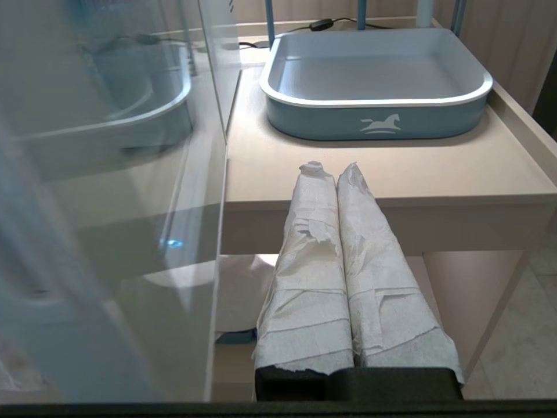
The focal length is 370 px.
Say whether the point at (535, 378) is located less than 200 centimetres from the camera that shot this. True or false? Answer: True.
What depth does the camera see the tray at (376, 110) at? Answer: 50.5 centimetres.
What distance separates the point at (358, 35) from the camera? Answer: 75.9 centimetres.
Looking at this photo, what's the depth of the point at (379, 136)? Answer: 52.9 centimetres.
